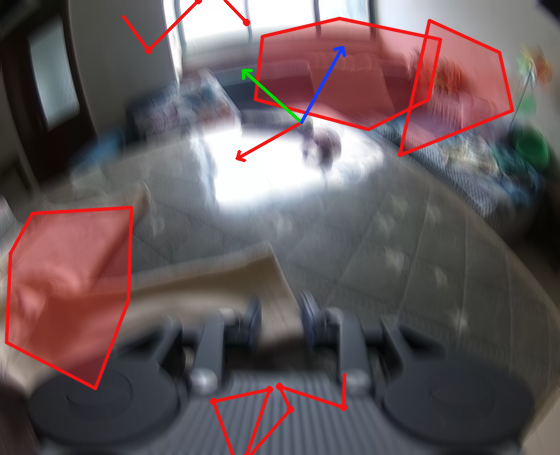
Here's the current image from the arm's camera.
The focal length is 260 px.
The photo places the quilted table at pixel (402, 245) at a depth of 0.21 meters.
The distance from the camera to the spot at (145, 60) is 1.36 meters.
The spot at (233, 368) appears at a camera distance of 0.14 meters.
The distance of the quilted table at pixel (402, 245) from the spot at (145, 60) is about 2.09 meters.
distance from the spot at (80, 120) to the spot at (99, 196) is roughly 2.10 meters
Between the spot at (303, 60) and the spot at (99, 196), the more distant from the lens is the spot at (303, 60).
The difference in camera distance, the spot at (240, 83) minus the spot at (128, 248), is 1.30 meters.
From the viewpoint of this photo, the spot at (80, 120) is 1.56 meters away.
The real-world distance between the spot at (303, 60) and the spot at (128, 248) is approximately 2.34 meters.
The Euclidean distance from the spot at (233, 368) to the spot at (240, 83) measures 1.86 meters.
